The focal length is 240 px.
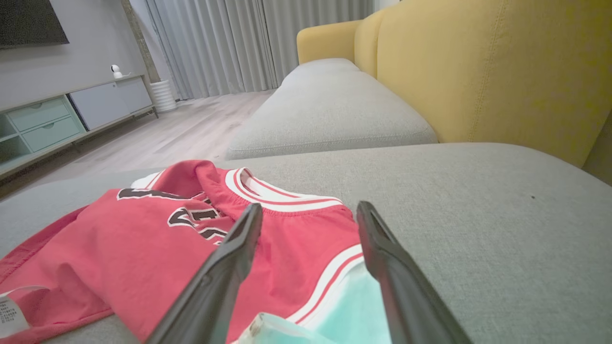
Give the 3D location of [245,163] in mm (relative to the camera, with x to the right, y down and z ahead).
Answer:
(-106, -48, 409)

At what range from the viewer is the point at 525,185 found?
267 mm

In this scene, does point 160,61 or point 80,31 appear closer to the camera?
point 80,31

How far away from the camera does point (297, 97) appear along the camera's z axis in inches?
34.04

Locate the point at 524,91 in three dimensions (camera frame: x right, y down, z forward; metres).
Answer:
(0.415, -0.190, 0.433)

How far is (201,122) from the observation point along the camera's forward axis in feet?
7.538

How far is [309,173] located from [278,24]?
11.359 feet

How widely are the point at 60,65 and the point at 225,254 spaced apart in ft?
10.117

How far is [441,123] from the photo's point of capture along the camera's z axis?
588 mm

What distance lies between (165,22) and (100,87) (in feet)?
5.802

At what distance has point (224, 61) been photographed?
10.914ft

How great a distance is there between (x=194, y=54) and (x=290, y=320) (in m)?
4.076

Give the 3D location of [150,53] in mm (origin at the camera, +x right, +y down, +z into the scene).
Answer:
(-1894, -1666, 2781)

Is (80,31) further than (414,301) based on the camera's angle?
Yes

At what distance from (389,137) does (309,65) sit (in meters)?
1.658

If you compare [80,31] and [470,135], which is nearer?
[470,135]

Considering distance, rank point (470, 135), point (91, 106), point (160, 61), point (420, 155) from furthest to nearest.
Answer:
point (160, 61)
point (91, 106)
point (470, 135)
point (420, 155)

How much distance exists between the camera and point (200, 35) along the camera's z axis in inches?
124.93

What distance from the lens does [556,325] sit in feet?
0.467

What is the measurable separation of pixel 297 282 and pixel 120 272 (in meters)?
0.132

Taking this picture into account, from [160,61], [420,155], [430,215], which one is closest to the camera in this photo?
[430,215]

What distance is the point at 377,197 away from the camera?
26.8 cm

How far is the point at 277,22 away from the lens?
3017mm
